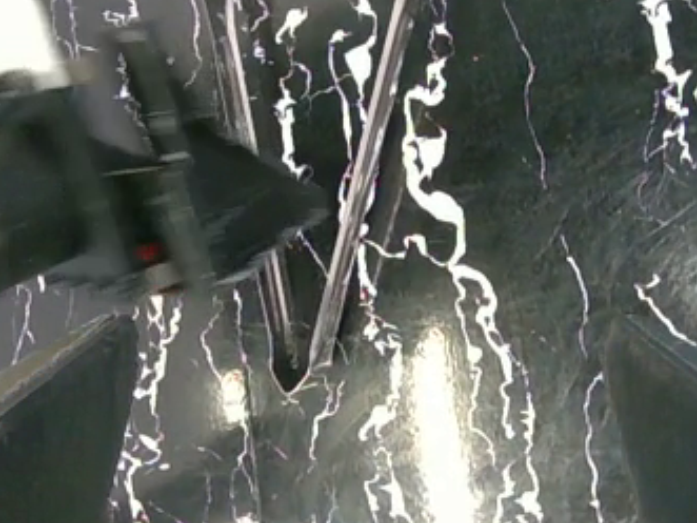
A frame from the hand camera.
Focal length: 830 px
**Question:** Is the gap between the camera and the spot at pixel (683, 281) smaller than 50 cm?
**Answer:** Yes.

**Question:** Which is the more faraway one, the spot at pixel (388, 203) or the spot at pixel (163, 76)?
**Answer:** The spot at pixel (388, 203) is further.

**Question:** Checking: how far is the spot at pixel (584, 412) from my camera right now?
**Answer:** Roughly 35.7 cm from the viewpoint.

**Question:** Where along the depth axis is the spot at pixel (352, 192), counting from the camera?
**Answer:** 41.2 cm or so.

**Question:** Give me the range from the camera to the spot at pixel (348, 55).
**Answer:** Somewhere near 41.8 cm.

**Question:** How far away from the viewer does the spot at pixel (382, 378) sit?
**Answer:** Estimated at 40.2 cm.

